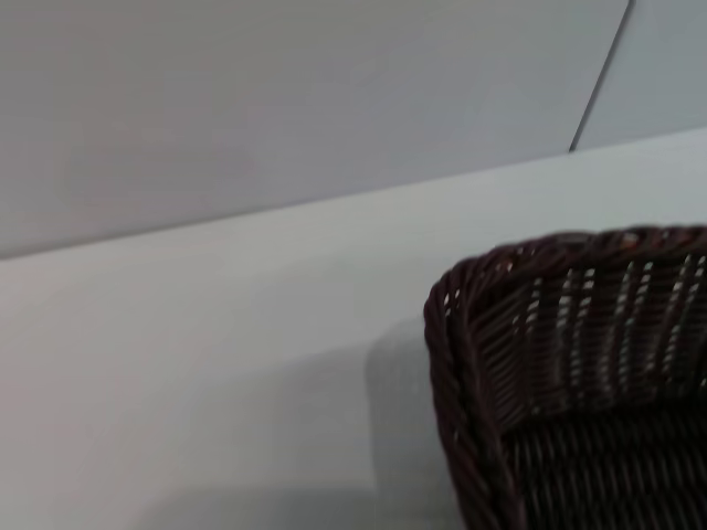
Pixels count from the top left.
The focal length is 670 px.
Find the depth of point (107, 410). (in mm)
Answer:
402 millimetres.
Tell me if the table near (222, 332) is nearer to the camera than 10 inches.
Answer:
No.
